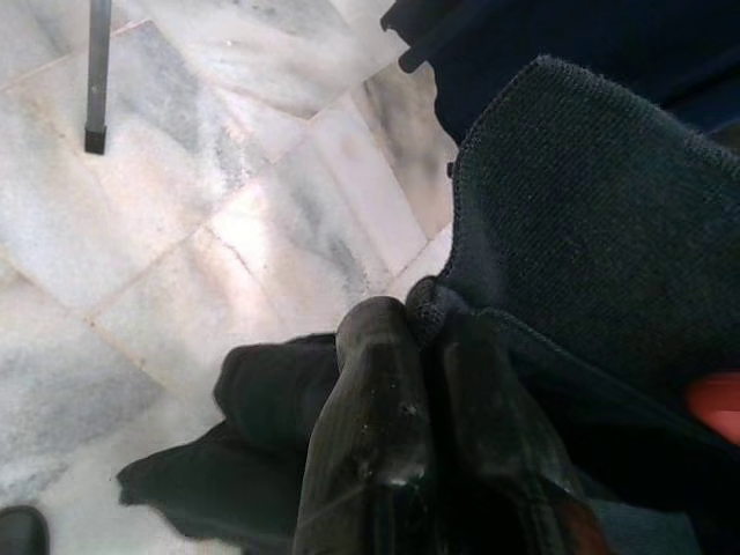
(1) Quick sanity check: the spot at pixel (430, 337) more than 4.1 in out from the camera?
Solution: no
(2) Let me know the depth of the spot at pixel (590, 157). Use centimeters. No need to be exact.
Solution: 9 cm
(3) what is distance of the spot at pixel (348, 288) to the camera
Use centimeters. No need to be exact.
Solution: 81 cm
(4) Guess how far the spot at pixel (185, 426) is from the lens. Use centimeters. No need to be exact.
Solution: 64 cm
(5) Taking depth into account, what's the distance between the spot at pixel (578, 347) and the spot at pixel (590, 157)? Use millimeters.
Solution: 44 mm
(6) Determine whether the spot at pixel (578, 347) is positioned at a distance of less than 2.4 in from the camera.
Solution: no
